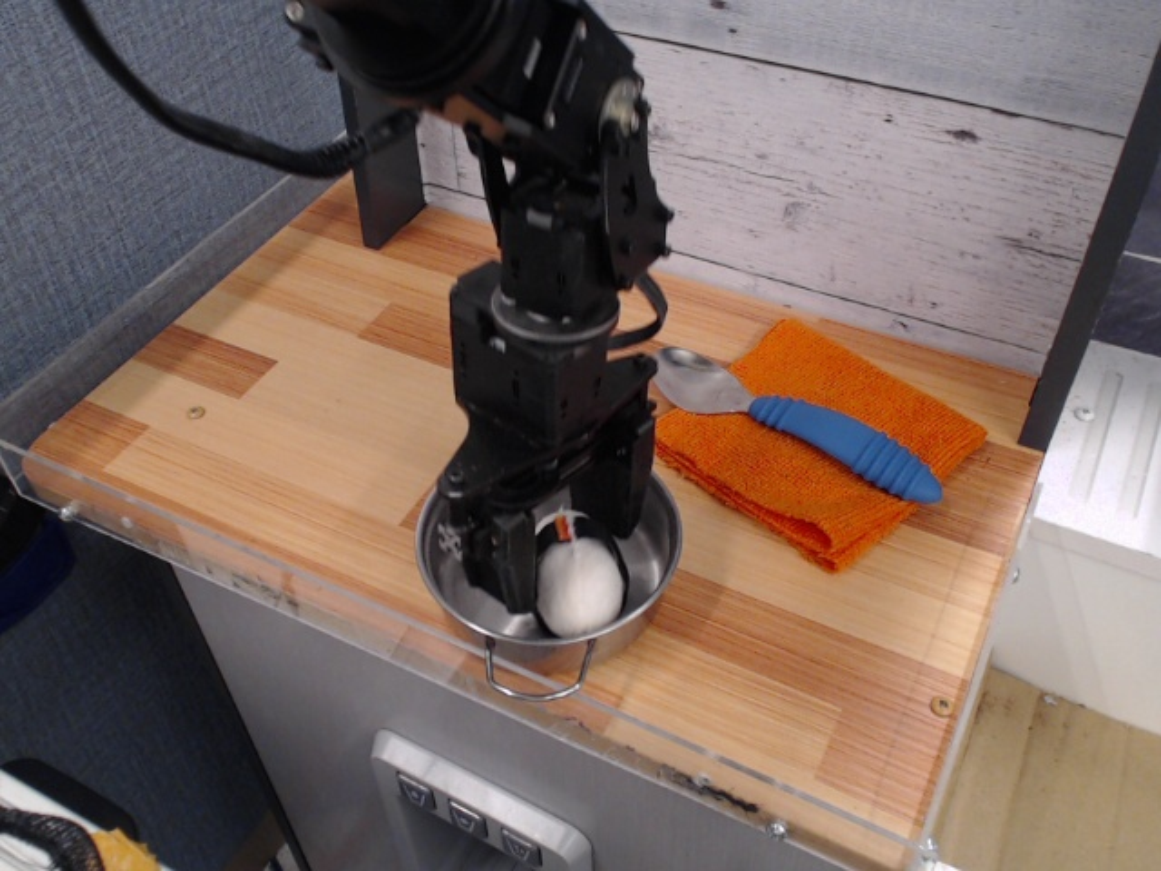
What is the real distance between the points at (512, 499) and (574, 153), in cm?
12.4
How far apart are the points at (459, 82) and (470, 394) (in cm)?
15.5
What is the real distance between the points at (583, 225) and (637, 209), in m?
0.019
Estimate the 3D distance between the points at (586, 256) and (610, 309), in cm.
2.4
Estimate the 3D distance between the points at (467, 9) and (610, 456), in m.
0.207
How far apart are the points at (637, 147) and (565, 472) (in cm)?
12.0
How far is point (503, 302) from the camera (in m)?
0.343
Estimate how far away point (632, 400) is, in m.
0.399
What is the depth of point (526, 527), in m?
0.358
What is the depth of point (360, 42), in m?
0.232
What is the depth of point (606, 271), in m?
0.330
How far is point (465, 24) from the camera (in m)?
0.223
